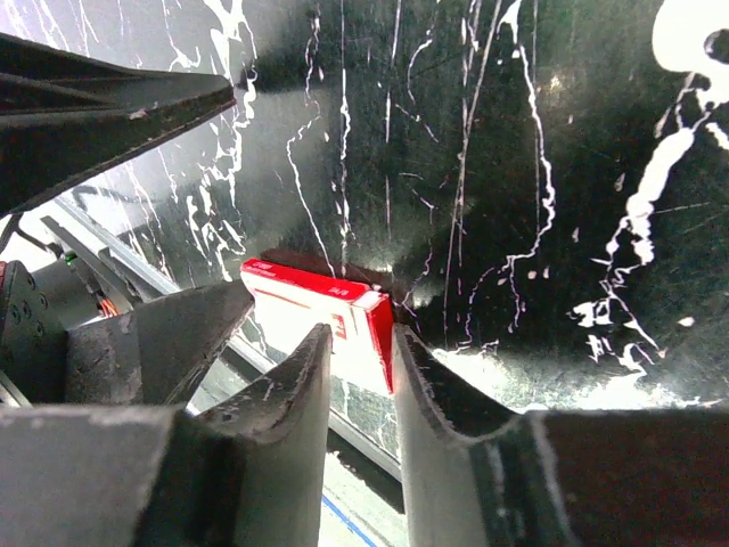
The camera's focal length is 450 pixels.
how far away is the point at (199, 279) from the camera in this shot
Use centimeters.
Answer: 25.7
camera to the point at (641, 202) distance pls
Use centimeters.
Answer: 8.2
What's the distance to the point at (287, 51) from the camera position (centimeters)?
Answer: 12.4
